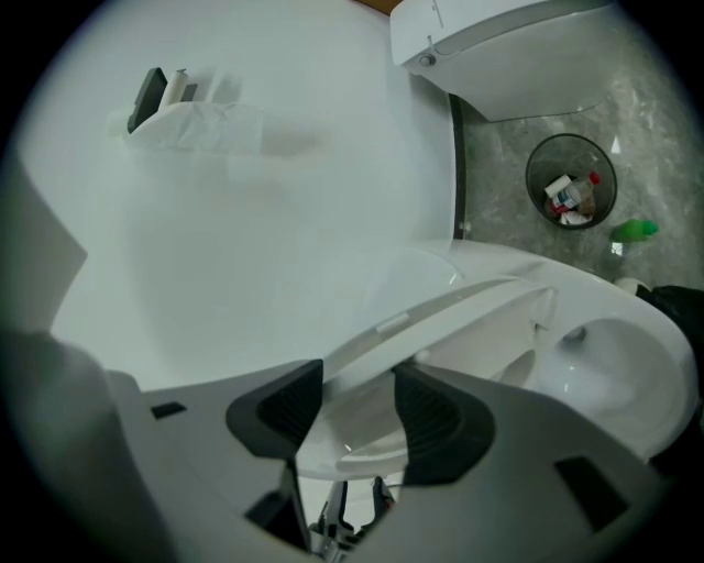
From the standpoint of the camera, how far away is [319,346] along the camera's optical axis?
498 mm

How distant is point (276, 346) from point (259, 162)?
1.572ft

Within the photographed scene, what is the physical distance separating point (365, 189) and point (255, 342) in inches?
20.69

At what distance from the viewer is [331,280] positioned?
1.515 feet

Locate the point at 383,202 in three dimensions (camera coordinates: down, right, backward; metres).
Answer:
(-0.233, 0.078, -0.471)

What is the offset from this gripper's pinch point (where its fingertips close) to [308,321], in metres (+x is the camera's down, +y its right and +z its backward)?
(0.067, -0.134, -0.352)

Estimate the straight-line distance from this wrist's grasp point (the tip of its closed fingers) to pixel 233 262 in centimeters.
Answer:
36.9

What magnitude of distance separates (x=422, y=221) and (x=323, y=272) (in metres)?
0.402

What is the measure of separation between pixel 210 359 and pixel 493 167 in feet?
3.997

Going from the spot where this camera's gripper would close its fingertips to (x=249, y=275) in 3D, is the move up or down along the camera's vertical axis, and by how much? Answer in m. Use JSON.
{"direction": "up", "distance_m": 0.064}

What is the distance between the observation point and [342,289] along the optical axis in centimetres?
48.4

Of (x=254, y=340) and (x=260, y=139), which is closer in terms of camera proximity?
(x=260, y=139)

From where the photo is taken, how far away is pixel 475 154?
55.4 centimetres

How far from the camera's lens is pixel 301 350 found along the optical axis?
0.471 meters

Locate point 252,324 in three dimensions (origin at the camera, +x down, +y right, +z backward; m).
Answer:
(0.118, -0.275, -0.384)

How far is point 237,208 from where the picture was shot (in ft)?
0.996

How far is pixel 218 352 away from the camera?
0.351 m

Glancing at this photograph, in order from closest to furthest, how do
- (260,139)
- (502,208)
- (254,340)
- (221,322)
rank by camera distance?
(260,139)
(221,322)
(254,340)
(502,208)

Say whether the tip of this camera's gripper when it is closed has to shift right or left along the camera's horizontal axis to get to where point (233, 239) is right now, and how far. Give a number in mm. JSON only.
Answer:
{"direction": "left", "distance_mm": 272}

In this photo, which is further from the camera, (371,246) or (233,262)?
(371,246)

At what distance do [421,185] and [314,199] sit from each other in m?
0.392

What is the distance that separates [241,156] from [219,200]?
0.110 metres

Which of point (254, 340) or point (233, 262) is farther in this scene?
point (254, 340)

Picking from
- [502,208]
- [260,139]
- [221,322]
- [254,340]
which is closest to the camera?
[260,139]

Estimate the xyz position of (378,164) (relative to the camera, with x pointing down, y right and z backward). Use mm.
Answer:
(-343, 63, -431)

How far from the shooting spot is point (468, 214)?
2.182ft

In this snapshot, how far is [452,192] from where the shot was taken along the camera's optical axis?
0.608 meters
